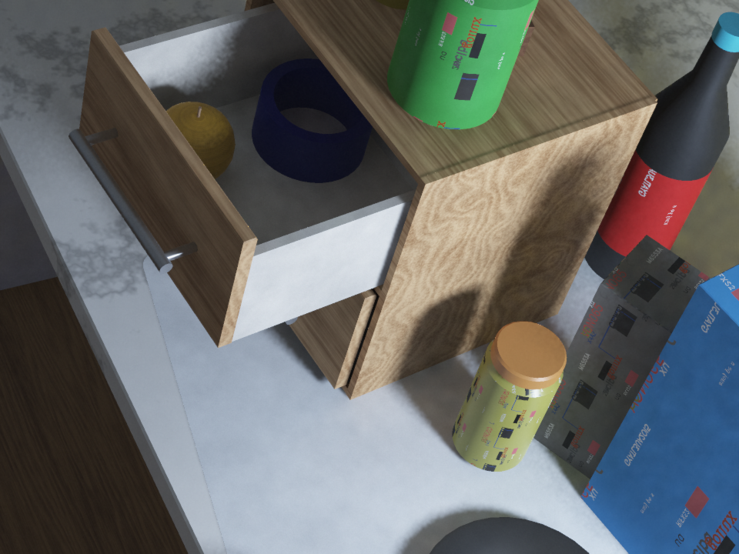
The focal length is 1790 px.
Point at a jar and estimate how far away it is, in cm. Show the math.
Location: (509, 396)
Endpoints: (473, 379), (545, 413)
Span in pixels = sqrt((545 - 473)^2 + (413 - 379)^2) = 80 px
True span: about 6.4 cm
Distance = focal length * true span / span in pixels = 1790 * 6.4 / 80 = 143.2 cm
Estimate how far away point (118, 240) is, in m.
1.583
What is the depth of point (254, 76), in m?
1.505
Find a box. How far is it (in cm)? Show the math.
Location: (616, 352)
Endpoints: (576, 332), (647, 374)
Span in pixels = sqrt((647 - 576)^2 + (374 - 332)^2) = 82 px
True span: about 6.6 cm
Distance = focal length * true span / span in pixels = 1790 * 6.6 / 82 = 144.1 cm
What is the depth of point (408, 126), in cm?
135.3
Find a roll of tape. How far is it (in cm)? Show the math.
Location: (299, 143)
Endpoints: (265, 77), (344, 177)
Span in pixels = sqrt((344 - 265)^2 + (177 - 77)^2) = 127 px
True span: about 10.5 cm
Distance = focal length * true span / span in pixels = 1790 * 10.5 / 127 = 148.0 cm
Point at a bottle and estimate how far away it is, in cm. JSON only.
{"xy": [671, 155], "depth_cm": 154.4}
